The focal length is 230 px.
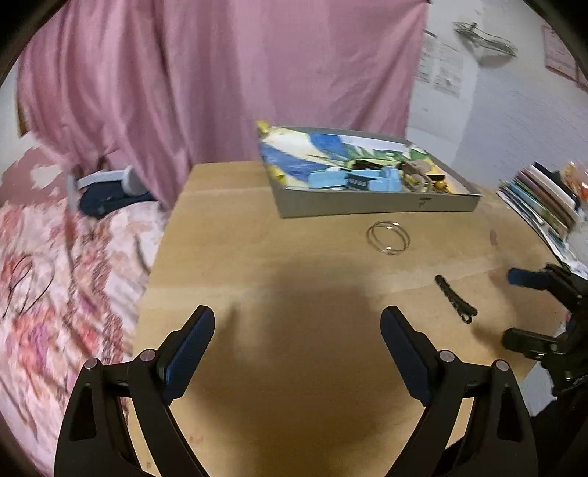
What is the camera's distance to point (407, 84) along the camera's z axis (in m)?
0.651

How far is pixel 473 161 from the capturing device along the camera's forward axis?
885mm

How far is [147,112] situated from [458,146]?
1467 mm

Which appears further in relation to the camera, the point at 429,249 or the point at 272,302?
the point at 429,249

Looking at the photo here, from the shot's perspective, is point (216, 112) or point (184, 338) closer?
point (184, 338)

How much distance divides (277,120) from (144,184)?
0.528m

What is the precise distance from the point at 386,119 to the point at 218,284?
36.86 inches

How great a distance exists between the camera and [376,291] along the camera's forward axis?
0.173 m

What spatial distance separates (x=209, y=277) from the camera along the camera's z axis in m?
0.169

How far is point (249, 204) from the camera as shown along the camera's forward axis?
24.3cm

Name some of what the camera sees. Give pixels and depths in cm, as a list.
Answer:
- wooden table (235,235): 20.7 cm
- pink curtain (221,73): 57.9 cm

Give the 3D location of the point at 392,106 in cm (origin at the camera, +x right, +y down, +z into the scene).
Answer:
(39.9, -57.8, 73.2)

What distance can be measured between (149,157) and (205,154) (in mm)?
229

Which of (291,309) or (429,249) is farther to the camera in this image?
(429,249)

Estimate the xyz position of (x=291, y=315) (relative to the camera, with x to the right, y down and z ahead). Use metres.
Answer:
(-0.002, 0.047, 0.152)

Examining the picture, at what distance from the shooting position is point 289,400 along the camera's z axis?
11.0cm

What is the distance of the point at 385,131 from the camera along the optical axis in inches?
31.88

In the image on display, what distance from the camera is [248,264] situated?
0.182 metres
